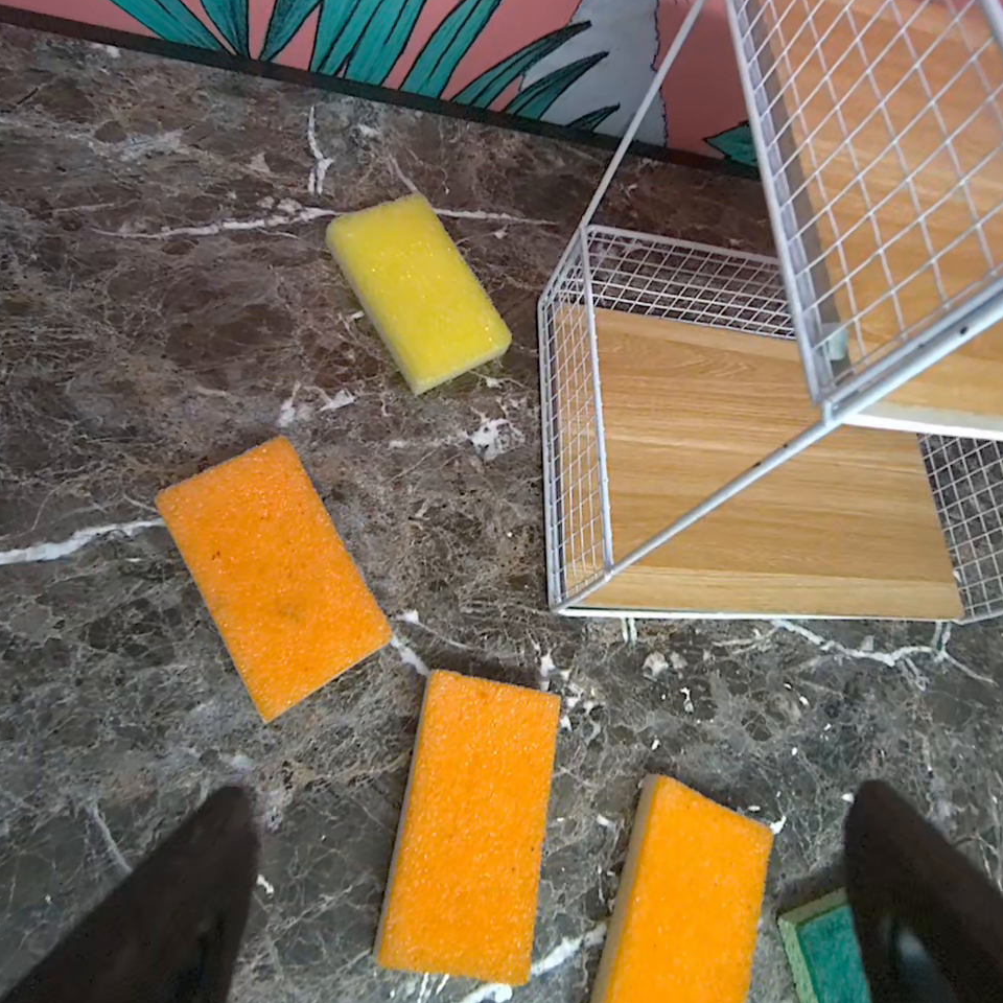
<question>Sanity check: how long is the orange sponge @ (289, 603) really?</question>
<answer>11.5 cm, roughly.</answer>
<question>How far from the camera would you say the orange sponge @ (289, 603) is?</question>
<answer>Maybe 34.3 cm.</answer>
